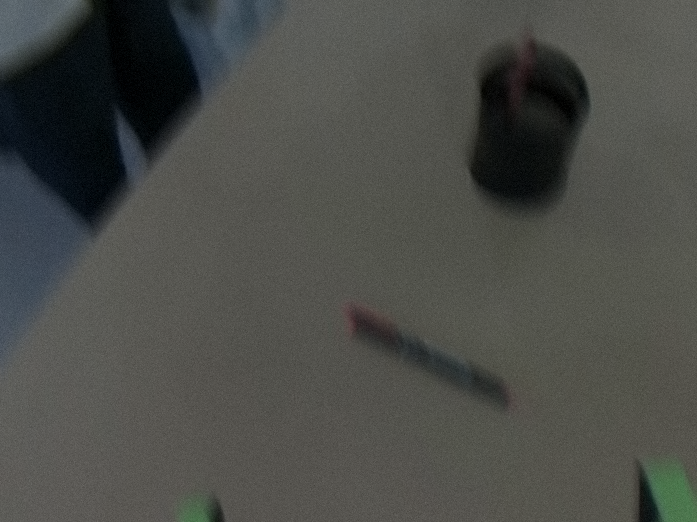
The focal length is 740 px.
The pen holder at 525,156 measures 0.07 m across.
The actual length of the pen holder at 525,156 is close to 0.13 m.
